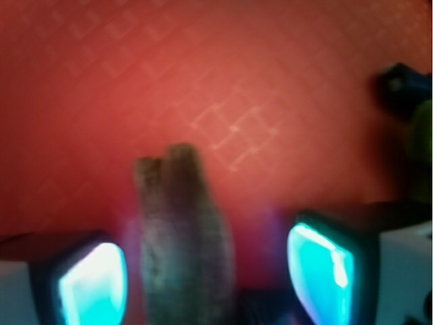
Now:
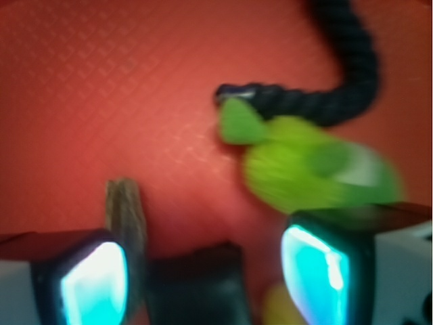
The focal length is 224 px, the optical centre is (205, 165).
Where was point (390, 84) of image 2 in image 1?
out of view
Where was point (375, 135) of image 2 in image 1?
out of view
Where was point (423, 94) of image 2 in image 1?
out of view
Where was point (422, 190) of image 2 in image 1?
out of view
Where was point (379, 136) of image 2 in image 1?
out of view
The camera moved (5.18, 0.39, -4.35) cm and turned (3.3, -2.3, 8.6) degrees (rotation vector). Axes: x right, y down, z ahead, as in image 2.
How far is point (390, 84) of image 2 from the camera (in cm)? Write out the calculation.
Match in image 1: out of view, so can't triangulate
Estimated depth ≈ 11.1 cm
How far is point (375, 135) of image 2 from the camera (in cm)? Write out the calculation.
Match in image 1: out of view, so can't triangulate
Estimated depth ≈ 10.9 cm
